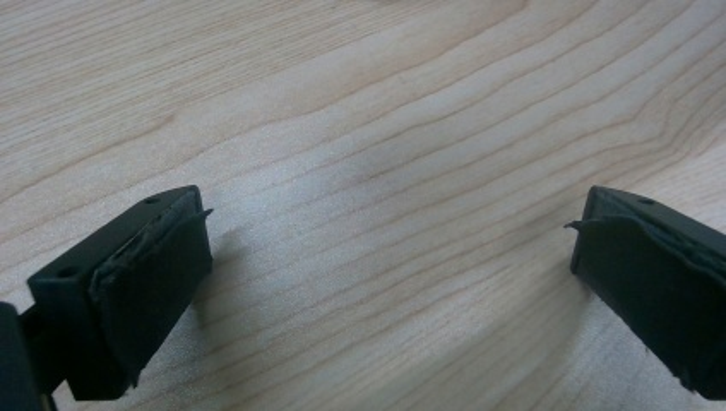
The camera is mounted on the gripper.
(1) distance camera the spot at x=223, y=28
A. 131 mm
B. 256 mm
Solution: A. 131 mm
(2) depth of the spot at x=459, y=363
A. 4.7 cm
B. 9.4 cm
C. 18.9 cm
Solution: B. 9.4 cm
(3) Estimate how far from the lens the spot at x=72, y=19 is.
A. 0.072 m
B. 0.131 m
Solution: B. 0.131 m
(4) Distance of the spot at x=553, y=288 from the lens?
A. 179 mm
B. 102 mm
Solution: B. 102 mm
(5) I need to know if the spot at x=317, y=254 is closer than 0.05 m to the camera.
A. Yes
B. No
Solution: B. No
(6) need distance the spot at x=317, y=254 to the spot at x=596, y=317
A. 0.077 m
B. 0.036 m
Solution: A. 0.077 m
